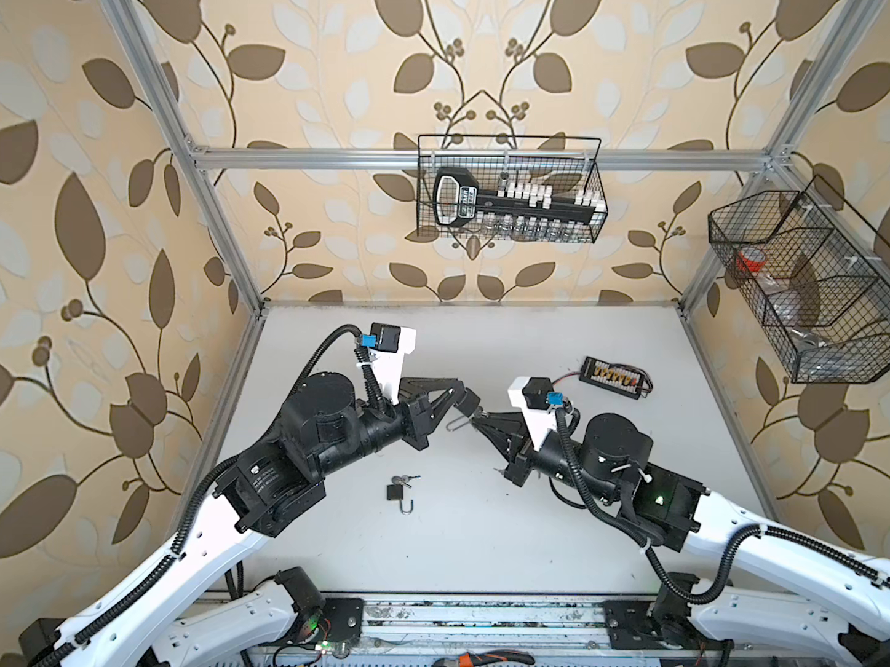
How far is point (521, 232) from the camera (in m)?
0.909
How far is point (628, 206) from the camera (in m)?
1.039
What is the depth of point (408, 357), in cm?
53.3
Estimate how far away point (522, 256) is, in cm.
114.6
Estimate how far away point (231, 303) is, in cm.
116.6
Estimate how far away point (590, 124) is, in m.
0.893
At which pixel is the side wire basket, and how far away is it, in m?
(839, 305), 0.742 m
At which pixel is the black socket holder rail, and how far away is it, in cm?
(458, 201), 86.0 cm
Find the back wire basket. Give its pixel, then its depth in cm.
(497, 187), 83.2 cm
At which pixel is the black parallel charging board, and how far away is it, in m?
(622, 379), 1.055 m
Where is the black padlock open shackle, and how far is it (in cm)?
(393, 492), 89.6 cm
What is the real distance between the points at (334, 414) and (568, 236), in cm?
65.5
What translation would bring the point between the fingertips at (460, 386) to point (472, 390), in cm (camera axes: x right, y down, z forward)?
1.5, 0.5, 1.0
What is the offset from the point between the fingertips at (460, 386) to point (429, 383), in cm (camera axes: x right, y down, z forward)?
-4.0, -0.7, -3.5
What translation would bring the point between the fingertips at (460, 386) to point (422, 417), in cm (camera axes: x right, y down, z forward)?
-4.6, 2.7, -8.5
